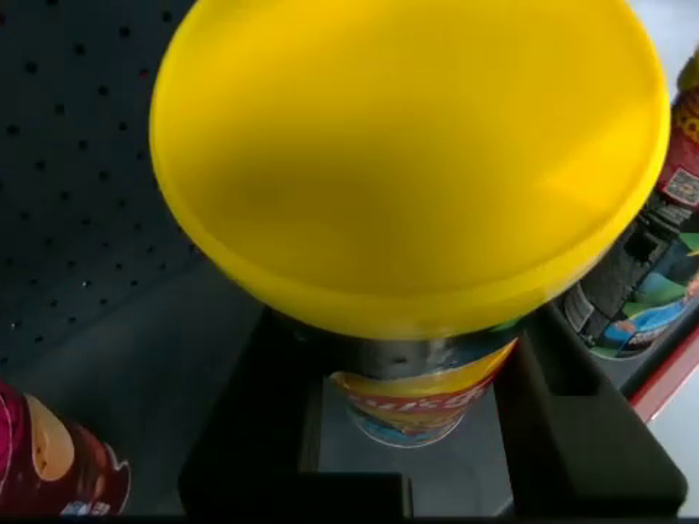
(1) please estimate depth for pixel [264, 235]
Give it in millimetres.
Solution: 59 millimetres
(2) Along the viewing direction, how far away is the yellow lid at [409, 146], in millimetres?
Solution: 61 millimetres
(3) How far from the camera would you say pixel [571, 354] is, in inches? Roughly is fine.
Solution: 3 inches
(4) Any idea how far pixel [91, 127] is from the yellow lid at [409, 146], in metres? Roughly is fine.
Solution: 0.30 metres
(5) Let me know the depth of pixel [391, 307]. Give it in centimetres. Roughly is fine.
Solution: 5 centimetres
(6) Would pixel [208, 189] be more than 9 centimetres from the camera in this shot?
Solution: nope
